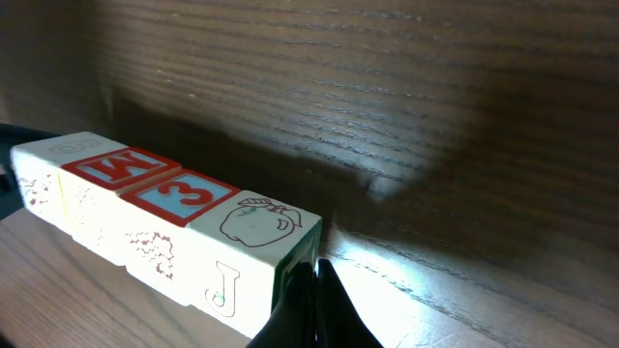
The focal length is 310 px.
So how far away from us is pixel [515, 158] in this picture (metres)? About 0.084 m.
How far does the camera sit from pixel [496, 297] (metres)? 0.093 m.
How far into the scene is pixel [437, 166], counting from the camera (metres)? 0.093 m or so.
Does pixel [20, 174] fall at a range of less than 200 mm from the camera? yes
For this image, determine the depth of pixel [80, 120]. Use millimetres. Looks like 163 mm.
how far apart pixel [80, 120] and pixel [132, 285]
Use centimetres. That's roughly 9.4 cm.
